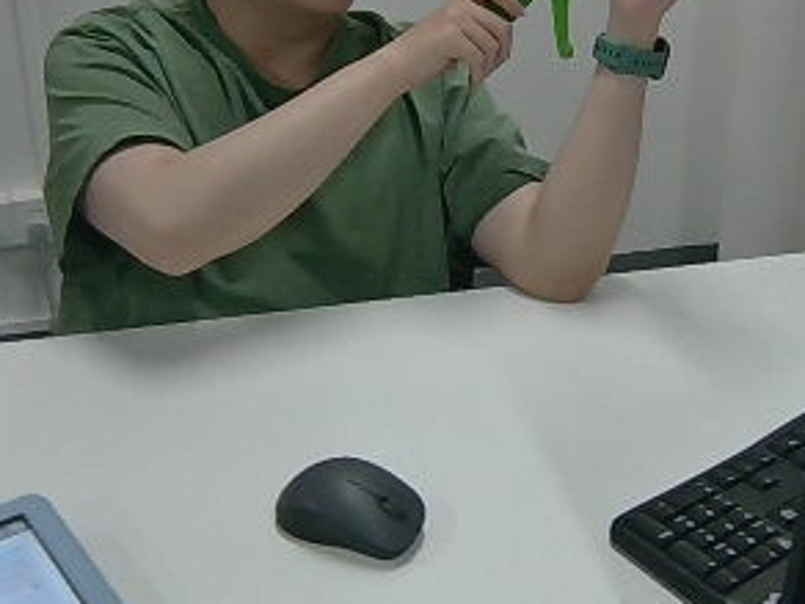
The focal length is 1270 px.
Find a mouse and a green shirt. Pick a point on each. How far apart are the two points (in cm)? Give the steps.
Mouse: pixel (354, 503), depth ≈ 86.7 cm
Green shirt: pixel (144, 73), depth ≈ 113.6 cm
Gap in the image plane ≈ 38.9 cm
Depth gap = 113.6 − 86.7 = 26.9 cm
Distance = √(gap in the image plane² + depth gap²) = √(38.9² + 26.9²) = 47.3 cm
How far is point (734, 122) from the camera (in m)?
2.362
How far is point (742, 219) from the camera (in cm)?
241.8
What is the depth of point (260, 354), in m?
1.094
